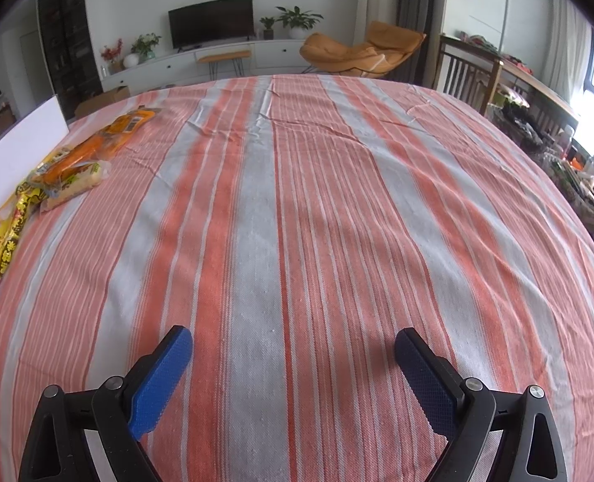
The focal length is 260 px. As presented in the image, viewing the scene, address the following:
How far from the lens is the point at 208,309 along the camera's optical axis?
11.4cm

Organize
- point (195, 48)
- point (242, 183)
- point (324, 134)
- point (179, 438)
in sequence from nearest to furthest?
point (179, 438)
point (242, 183)
point (324, 134)
point (195, 48)

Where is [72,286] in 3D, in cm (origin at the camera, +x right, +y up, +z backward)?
(-14.3, -2.6, -11.6)

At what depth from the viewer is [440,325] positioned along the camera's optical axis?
108 mm

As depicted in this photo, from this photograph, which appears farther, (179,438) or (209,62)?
(209,62)

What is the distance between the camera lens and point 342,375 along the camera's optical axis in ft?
0.313

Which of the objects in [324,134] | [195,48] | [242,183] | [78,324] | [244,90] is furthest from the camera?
[195,48]

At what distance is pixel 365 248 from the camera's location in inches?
5.49

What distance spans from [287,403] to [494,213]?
0.669 feet

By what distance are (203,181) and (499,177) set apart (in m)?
0.283

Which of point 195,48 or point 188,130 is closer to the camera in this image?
point 188,130

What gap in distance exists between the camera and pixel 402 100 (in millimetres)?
328

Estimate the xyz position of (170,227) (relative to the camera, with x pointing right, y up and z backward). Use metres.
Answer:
(-0.080, 0.010, -0.149)

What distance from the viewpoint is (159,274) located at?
12.6 cm

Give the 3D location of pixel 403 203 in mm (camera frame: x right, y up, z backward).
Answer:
(74, 27, -167)

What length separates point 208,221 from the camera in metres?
0.152

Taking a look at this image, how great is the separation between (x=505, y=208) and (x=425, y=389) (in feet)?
0.620

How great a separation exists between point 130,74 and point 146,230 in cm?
283.4

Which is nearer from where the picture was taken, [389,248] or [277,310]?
[277,310]

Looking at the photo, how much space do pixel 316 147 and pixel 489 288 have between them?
0.556 feet

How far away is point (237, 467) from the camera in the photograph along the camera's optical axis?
0.068m

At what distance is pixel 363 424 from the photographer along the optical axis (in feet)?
0.266

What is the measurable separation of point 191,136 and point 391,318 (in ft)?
0.797
